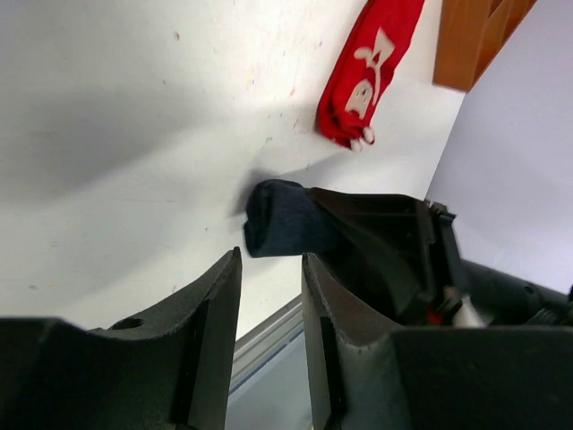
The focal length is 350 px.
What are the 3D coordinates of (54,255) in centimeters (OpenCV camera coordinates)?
(-11.5, 1.9, 17.3)

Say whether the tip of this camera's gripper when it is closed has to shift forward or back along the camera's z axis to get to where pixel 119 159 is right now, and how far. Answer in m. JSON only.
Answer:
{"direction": "forward", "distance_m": 0.027}

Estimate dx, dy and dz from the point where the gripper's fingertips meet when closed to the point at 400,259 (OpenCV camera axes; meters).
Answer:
(0.070, 0.006, 0.046)

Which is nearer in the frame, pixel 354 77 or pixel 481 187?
pixel 354 77

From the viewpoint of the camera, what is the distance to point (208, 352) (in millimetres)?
90

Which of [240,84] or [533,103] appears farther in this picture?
[533,103]

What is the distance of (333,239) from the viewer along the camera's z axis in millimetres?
243

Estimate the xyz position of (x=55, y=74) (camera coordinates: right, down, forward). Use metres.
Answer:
(-0.092, -0.057, 0.140)

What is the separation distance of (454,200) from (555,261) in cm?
20.8

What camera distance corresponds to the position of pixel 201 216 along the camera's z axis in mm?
241

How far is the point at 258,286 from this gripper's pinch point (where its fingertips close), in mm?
205

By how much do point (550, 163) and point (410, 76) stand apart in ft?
1.244

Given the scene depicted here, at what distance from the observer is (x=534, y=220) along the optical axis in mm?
648

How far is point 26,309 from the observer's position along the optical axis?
17.3 centimetres

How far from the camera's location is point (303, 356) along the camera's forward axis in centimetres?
55.1

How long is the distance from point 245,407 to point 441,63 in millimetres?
508

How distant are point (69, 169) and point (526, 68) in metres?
0.696

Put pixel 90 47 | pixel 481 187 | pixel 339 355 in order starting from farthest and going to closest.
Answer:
pixel 481 187 > pixel 90 47 > pixel 339 355

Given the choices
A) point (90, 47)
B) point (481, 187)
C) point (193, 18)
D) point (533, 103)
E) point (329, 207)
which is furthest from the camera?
point (481, 187)

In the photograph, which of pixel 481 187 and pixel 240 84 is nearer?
pixel 240 84

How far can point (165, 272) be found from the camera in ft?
0.781

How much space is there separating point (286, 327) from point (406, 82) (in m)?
0.329

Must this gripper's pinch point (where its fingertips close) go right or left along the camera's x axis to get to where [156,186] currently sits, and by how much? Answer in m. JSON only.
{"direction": "left", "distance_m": 0.068}

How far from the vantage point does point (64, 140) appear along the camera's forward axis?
153mm

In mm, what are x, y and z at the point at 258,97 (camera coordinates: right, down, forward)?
(-18, -80, 233)

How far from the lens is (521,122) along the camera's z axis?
0.610 metres

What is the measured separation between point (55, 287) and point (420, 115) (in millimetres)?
470
